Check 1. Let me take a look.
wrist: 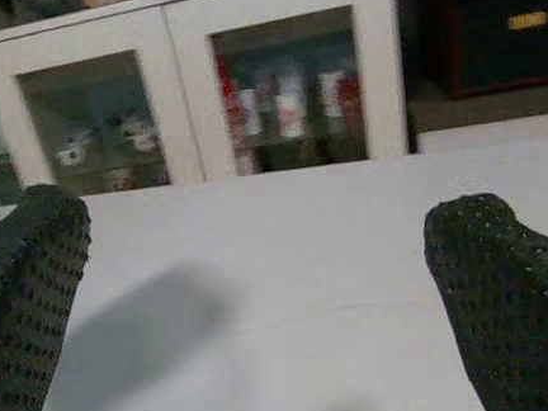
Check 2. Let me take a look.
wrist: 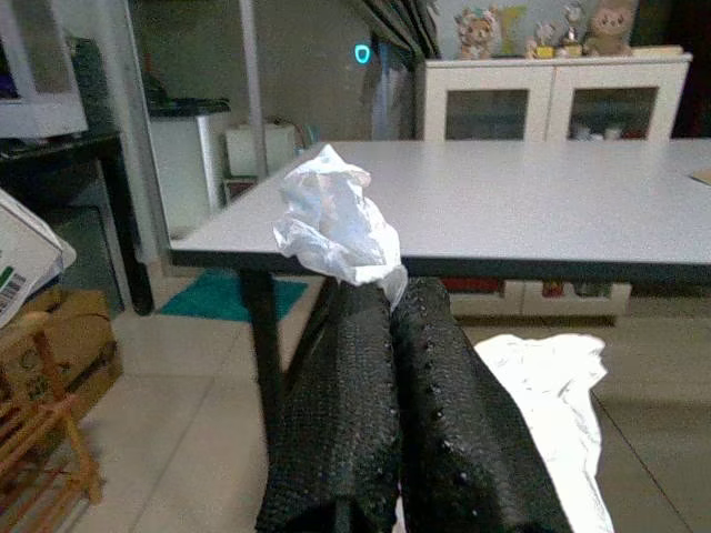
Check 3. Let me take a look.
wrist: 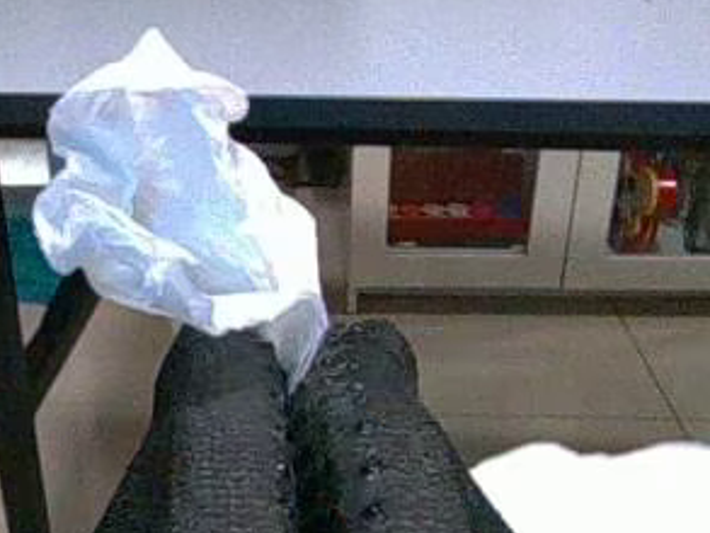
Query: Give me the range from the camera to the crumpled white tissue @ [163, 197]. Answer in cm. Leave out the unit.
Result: 9.3
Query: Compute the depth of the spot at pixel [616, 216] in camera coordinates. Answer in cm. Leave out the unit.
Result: 165.1
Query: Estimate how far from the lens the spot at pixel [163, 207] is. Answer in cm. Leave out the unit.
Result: 9.2
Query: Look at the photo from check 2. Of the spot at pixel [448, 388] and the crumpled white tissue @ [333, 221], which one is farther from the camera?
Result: crumpled white tissue @ [333, 221]
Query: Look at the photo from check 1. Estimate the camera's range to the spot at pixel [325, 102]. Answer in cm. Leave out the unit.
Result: 93.5
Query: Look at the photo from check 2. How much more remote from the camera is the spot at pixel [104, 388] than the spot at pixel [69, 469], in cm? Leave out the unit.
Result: 23.9
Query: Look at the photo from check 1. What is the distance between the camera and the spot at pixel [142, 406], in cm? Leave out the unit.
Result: 24.8
